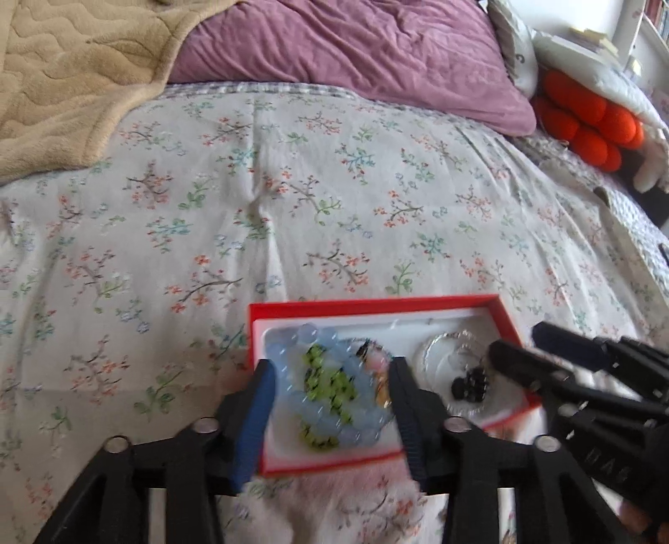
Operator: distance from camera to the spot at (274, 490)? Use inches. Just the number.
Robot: 5.8
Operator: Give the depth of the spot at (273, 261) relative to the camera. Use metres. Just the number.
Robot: 0.246
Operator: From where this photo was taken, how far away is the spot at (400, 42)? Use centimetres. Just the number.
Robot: 45.2
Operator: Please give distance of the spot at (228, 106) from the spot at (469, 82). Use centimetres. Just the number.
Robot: 49.6
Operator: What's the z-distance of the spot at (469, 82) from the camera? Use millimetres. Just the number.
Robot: 502
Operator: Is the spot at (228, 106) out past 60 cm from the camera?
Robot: No.
